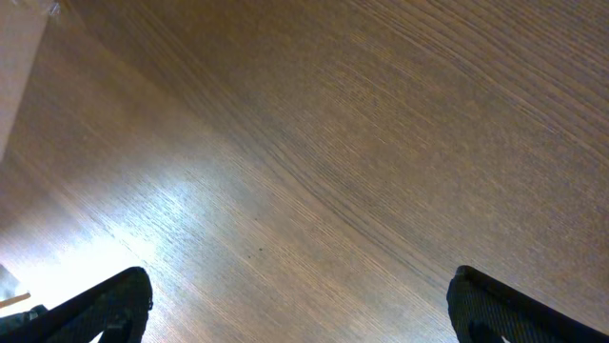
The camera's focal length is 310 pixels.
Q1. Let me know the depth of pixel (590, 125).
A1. 23.5 centimeters.

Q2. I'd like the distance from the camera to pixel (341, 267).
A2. 30.8 centimeters.

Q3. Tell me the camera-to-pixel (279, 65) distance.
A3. 29.8 centimeters.

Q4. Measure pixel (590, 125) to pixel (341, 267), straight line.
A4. 23.7 centimeters.

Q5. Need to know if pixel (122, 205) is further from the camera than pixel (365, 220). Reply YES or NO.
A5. YES.

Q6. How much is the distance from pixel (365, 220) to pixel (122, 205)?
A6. 29.4 centimeters.

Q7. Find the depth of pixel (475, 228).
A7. 26.8 centimeters.

